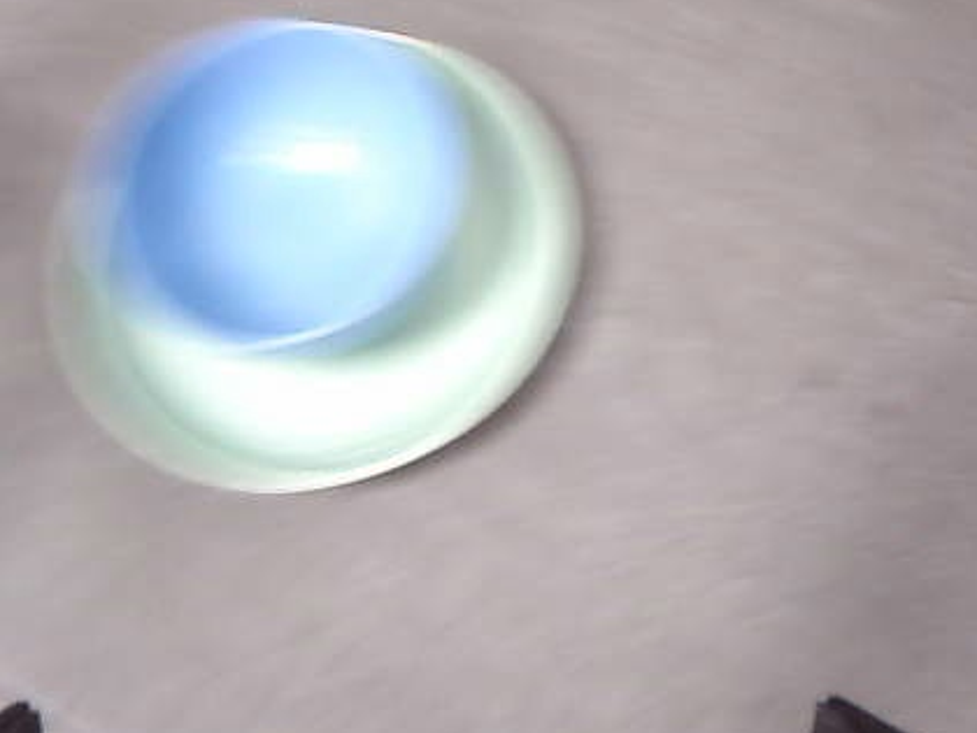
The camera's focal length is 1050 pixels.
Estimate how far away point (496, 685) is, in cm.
37.5
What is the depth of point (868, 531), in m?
0.366
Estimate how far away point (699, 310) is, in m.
0.401
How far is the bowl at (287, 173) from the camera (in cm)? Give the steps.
Physical span ≈ 12.3 cm
Edge pixels: (277, 22), (277, 347)
Span in the image = 347 - 22 = 325 px
Distance = focal length × physical span / span in the image = 1050 × 12.3 / 325 = 39.7 cm
